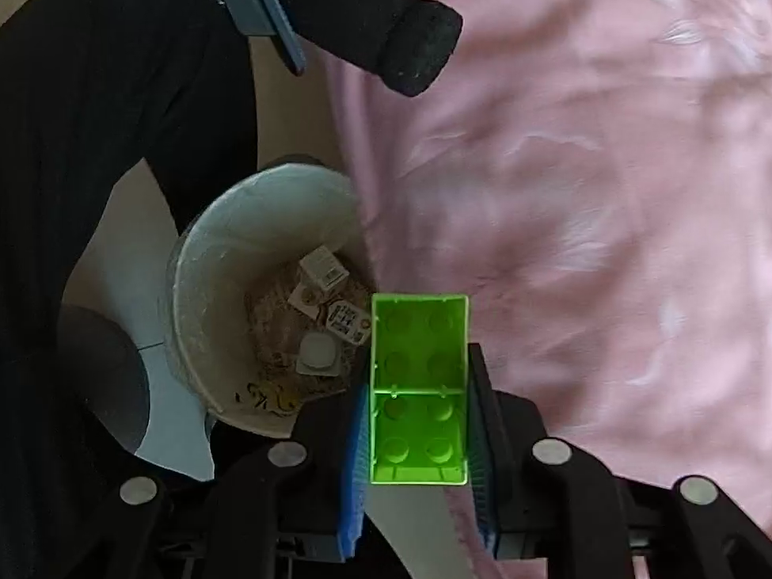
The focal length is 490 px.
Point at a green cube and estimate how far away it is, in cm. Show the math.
Position in the image: (420, 332)
Endpoints: (370, 389), (465, 389)
Size in pixels = 465 - 370 = 95 px
Actual size ≈ 2.1 cm
Depth = focal length * actual size / size in pixels = 490 * 2.1 / 95 = 10.8 cm
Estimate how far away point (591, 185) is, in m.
0.204
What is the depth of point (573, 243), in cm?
20.4
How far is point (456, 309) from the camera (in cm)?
11.0
